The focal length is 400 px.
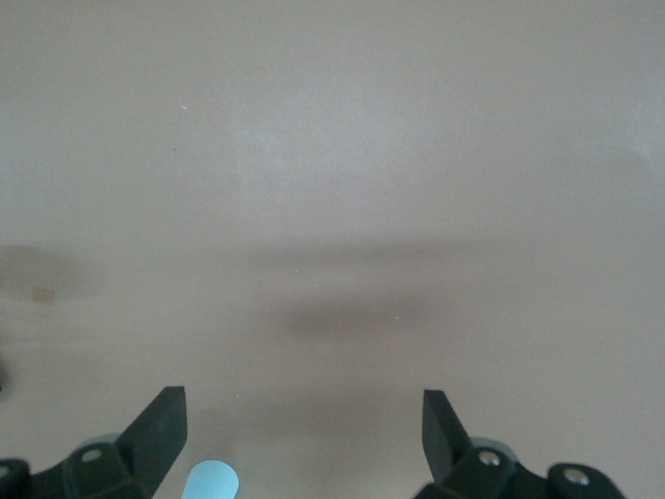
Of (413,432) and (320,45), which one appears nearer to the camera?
(320,45)

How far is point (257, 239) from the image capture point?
21.50 inches

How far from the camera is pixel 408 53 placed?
51.1 centimetres

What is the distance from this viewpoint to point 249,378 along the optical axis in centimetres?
57.6

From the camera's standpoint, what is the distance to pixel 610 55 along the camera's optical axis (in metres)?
0.514

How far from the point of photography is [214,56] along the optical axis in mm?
509

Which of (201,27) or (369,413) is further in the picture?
(369,413)

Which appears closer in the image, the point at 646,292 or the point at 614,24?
the point at 614,24

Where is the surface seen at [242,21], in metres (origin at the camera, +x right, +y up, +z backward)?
(-0.117, 0.290, -0.503)

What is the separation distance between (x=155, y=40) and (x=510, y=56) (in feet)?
1.490

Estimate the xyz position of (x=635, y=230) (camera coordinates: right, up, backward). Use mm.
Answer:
(415, 29, -550)

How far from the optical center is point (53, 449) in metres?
0.589

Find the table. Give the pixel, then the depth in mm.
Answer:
(301, 411), 584 mm

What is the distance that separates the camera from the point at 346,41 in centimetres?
50.8

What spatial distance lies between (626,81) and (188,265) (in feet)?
2.064

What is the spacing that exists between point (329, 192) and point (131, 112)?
27.8cm

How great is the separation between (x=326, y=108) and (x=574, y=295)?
0.429 meters

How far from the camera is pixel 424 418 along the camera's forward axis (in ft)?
0.494
